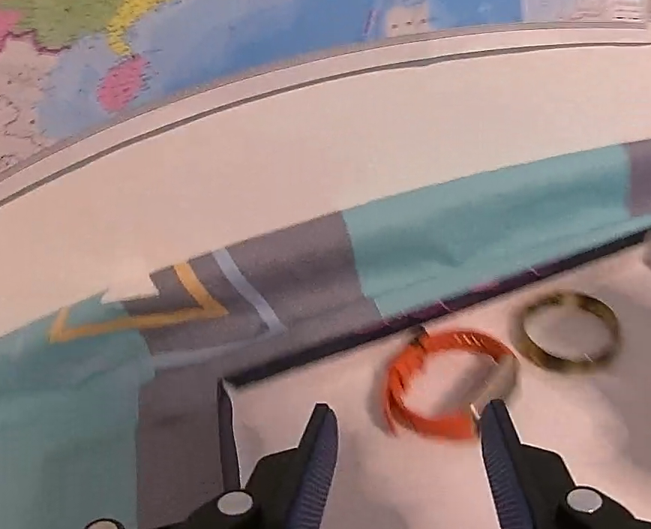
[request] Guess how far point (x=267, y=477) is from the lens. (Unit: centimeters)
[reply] 8.9
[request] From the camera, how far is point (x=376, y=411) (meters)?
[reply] 0.229
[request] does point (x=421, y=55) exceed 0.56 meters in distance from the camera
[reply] no
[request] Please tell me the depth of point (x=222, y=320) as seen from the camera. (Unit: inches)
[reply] 13.0
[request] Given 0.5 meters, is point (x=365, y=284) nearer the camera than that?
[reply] yes
